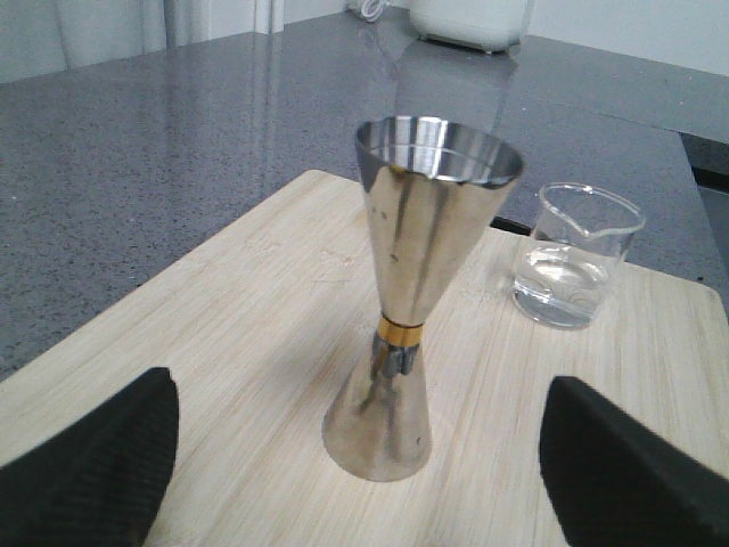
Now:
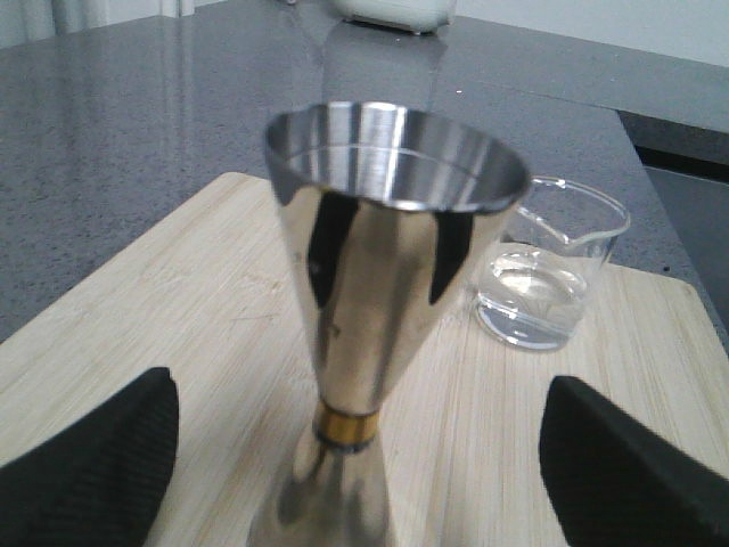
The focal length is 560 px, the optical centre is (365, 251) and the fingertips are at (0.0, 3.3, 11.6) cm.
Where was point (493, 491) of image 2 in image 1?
[510, 418]
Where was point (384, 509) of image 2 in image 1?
[422, 407]
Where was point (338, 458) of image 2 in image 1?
[391, 357]
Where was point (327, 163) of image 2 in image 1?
[394, 156]
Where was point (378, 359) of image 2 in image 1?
[422, 281]
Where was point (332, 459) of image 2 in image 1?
[387, 357]
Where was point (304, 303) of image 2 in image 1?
[376, 241]
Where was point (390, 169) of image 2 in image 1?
[435, 161]
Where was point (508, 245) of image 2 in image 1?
[544, 242]
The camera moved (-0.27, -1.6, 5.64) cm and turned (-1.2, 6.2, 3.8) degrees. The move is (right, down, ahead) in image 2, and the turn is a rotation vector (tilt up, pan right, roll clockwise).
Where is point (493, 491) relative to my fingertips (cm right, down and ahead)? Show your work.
In image 1: (510, 418)
Lens distortion: small
Without the rotation = (510, 418) rotated by (1.2, -6.2, -3.8) degrees = (456, 394)
Shift in y = 394 - 491 = -97 px
Pixels from centre = 394 - 251 = 143 px
Depth = (focal length * move down - pixels from centre * move ahead) / shift = (560 * (-1.6) - 143 * 5.64) / (-97) = (-896 - 806.52) / (-97) = -1702.52 / (-97) = 17.6 cm
Right of the camera = (x - centre x) * depth / focal length = (493 - 365) * 17.6 / 560 = 4.0 cm
Down from the camera = (y - centre y) * depth / focal length = (491 - 251) * 17.6 / 560 = 7.5 cm
From the fingertips = (right, down, depth) - fingertips = (4.0, 7.5, 17.6) - (0.0, 3.3, 11.6) = (4.0, 4.2, 6.0) cm
Between the fingers? no
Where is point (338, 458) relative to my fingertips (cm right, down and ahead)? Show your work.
In image 1: (391, 357)
Lens distortion: small
Without the rotation = (391, 357) rotated by (1.2, -6.2, -3.8) degrees = (337, 345)
Shift in y = 345 - 458 = -113 px
Pixels from centre = 345 - 251 = 94 px
Depth = (focal length * move down - pixels from centre * move ahead) / shift = (560 * (-1.6) - 94 * 5.64) / (-113) = (-896 - 530.16) / (-113) = -1426.16 / (-113) = 12.6 cm
Right of the camera = (x - centre x) * depth / focal length = (338 - 365) * 12.6 / 560 = -0.6 cm
Down from the camera = (y - centre y) * depth / focal length = (458 - 251) * 12.6 / 560 = 4.7 cm
From the fingertips = (right, down, depth) - fingertips = (-0.6, 4.7, 12.6) - (0.0, 3.3, 11.6) = (-0.6, 1.4, 1.0) cm
Between the fingers? maybe
